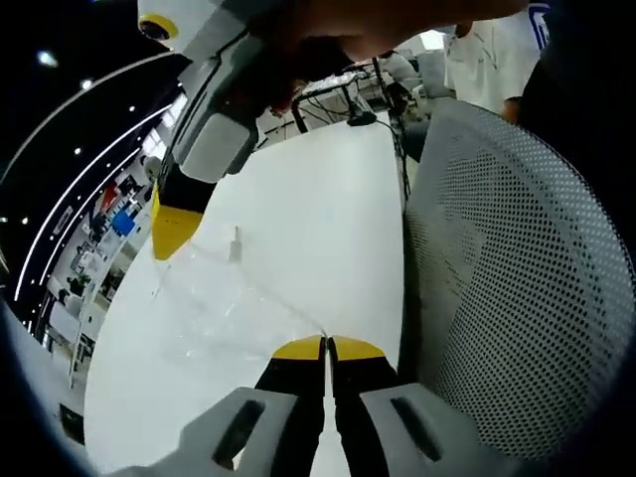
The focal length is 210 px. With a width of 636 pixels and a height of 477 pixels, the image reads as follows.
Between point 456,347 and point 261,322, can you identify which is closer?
point 456,347

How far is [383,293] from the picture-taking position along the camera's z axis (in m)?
0.221

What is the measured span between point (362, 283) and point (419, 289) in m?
0.068

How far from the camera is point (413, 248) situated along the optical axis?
24.7cm

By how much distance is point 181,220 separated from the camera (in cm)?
9.3

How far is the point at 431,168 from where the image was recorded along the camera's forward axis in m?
0.196

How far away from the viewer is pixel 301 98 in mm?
742

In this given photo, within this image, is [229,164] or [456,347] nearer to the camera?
[229,164]

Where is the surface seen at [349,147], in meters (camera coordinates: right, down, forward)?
(0.065, -0.239, 0.504)

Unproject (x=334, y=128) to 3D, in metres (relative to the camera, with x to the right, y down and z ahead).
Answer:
(0.037, -0.390, 0.664)

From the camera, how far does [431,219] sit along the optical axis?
0.206m

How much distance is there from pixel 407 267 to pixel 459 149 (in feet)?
0.509

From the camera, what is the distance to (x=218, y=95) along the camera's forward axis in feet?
0.201

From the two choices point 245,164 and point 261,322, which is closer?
point 261,322

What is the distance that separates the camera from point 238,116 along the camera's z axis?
7.1 cm

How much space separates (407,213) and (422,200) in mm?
51

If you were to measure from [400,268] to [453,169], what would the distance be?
126 millimetres

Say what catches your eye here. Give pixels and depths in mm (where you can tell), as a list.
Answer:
- white shirt [492, 60]
- clear resealable bag [224, 303]
- white table [318, 209]: 371 mm
- stand [362, 118]: 572 mm
